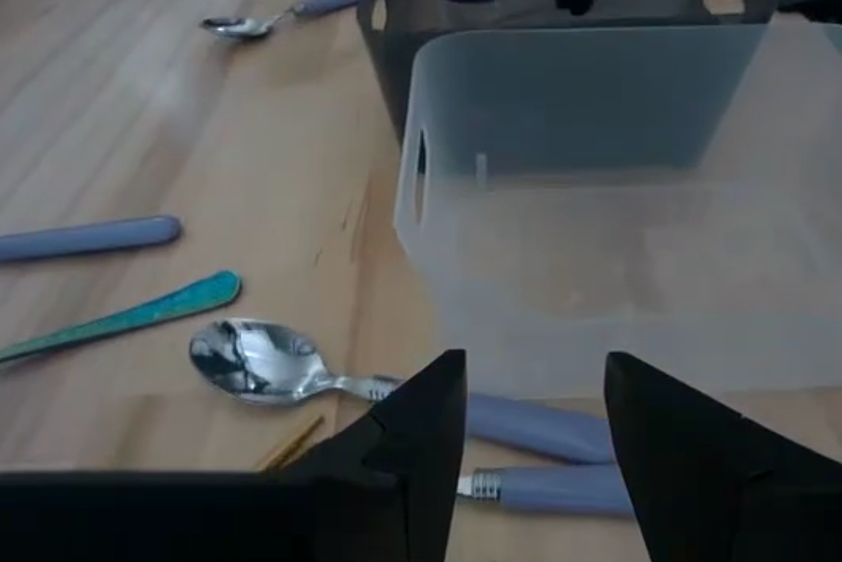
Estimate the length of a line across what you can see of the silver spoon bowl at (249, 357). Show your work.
Real size ≈ 2.9 cm
Edges: (286, 404), (300, 334)
Size in the image = √((300 − 286)² + (404 − 334)²) = 71 px
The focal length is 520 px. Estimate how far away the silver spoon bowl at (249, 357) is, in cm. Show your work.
Distance = focal length × real size / size in the image = 520 × 2.9 / 71 = 21.2 cm
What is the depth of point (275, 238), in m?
0.261
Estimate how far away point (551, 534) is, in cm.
17.1
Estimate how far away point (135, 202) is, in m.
0.281
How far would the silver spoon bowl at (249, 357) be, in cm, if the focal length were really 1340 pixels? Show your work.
Distance = focal length × real size / size in the image = 1340 × 2.9 / 71 = 54.7 cm
